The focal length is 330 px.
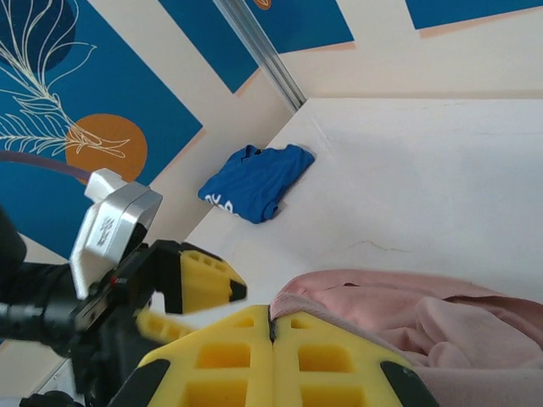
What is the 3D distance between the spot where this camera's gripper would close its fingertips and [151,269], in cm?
19.3

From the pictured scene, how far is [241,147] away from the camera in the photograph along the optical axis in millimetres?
847

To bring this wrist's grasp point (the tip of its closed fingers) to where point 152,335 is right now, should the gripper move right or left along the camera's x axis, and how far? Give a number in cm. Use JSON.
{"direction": "left", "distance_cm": 6.9}

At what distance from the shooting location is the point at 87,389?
0.661 feet

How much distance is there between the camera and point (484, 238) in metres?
0.374

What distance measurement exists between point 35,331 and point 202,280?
11.7cm

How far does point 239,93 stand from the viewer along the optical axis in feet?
2.658

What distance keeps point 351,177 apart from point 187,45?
46.0cm

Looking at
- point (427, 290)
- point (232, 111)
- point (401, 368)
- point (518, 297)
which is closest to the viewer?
point (401, 368)

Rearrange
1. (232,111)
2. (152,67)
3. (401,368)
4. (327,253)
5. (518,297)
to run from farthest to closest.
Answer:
(232,111) > (152,67) > (327,253) > (518,297) > (401,368)

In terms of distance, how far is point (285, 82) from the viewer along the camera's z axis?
845 millimetres

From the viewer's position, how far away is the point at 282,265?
0.533 m

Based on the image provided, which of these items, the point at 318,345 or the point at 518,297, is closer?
the point at 318,345

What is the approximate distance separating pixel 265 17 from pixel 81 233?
2.198 ft

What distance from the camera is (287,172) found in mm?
648

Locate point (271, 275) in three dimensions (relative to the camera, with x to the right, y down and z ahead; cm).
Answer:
(0.2, 11.5, 53.5)

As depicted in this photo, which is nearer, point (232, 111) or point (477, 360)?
point (477, 360)

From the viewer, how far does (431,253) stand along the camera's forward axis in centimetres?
40.1

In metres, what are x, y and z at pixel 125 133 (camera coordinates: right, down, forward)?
(-0.301, -0.146, 0.691)

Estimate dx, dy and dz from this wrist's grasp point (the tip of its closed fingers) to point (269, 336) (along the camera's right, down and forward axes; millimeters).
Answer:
(-1, -5, -21)

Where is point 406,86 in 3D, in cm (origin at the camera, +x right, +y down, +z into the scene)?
(24.6, -21.1, 59.6)

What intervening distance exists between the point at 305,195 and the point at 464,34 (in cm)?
33.7

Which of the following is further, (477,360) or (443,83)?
(443,83)

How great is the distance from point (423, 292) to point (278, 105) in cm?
64.3

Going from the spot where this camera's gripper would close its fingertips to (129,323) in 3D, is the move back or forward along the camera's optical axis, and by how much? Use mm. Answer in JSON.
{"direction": "forward", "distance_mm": 97}

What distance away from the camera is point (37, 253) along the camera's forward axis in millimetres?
653

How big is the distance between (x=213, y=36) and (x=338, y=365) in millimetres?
798
